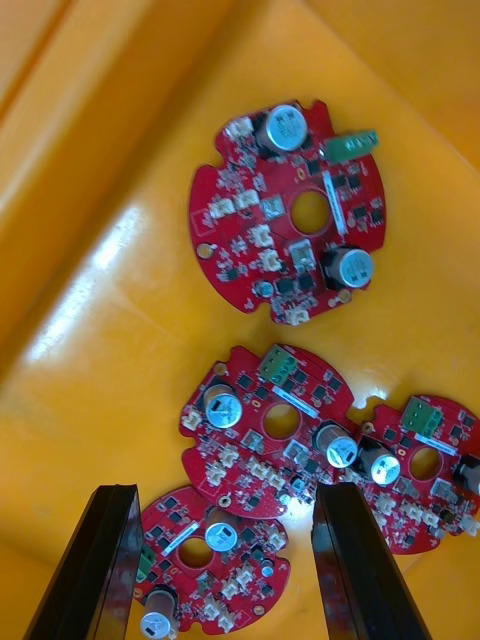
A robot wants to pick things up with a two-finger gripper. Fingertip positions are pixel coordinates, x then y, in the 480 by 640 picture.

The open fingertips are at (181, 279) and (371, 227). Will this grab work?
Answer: Yes

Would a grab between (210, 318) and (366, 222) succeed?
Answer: Yes

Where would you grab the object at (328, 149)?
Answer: [[203, 305], [383, 226]]

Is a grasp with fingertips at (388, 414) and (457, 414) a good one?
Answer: Yes

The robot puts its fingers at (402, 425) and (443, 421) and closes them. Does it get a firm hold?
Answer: Yes

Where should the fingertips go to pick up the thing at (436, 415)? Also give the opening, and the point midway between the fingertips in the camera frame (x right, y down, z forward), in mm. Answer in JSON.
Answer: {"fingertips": [[396, 424], [449, 418]], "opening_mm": 33, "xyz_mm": [101, 58, 204]}

